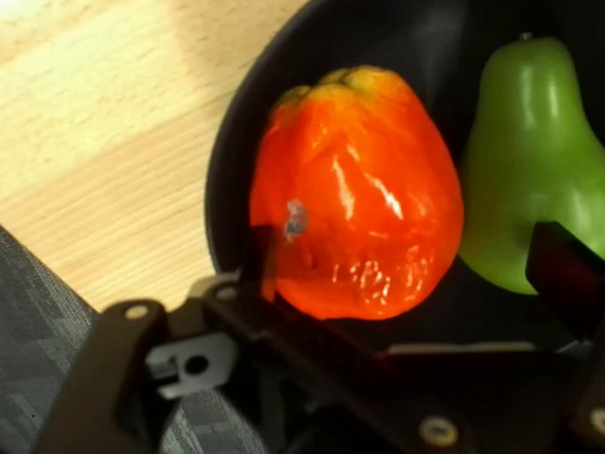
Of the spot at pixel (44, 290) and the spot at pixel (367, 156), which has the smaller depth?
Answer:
The spot at pixel (367, 156)
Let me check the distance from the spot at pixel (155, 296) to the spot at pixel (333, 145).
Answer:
0.151 m
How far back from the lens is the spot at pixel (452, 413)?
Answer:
0.069 m
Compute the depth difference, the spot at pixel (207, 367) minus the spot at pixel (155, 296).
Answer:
-0.138 m
